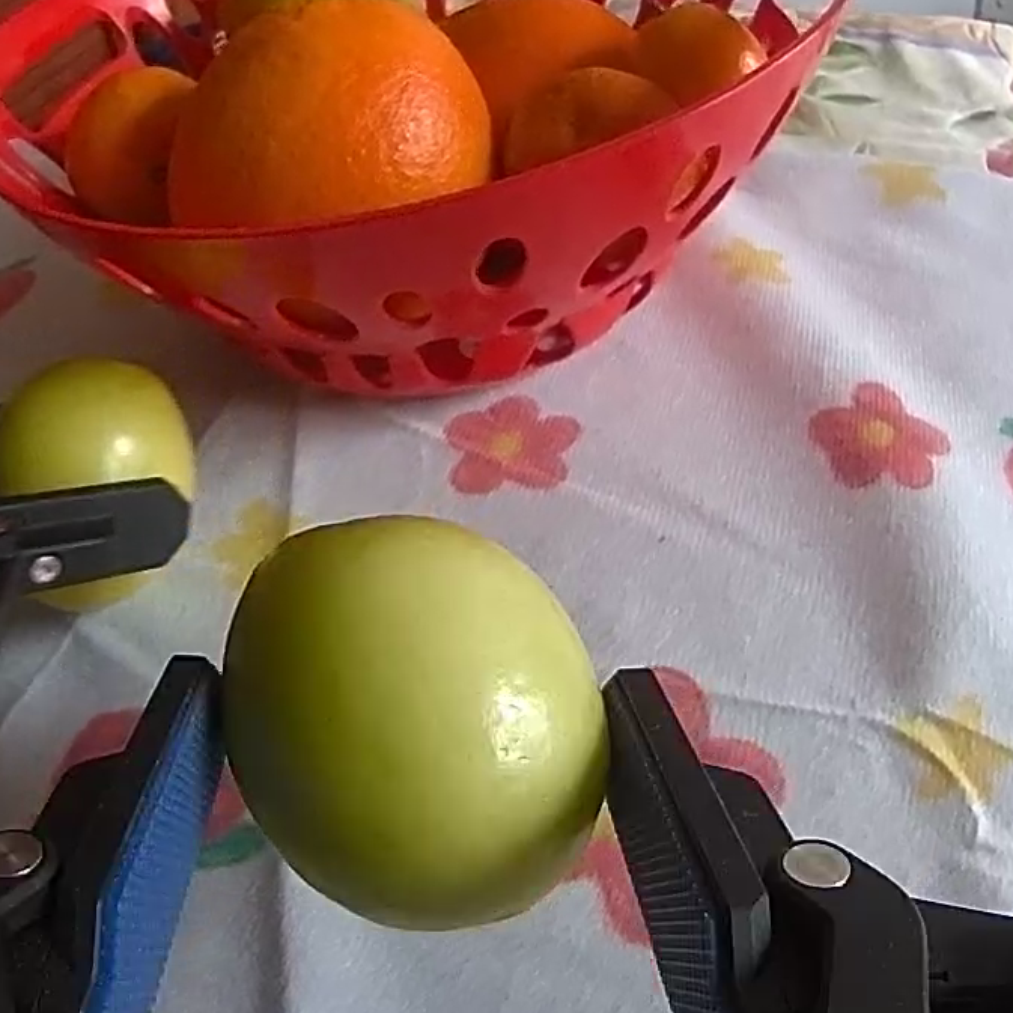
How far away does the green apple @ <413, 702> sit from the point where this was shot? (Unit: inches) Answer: 3.8 inches
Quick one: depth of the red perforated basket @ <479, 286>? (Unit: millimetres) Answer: 177 millimetres
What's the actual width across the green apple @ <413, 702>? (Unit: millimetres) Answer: 46 millimetres
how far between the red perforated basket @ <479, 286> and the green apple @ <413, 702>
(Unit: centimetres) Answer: 9.9 centimetres
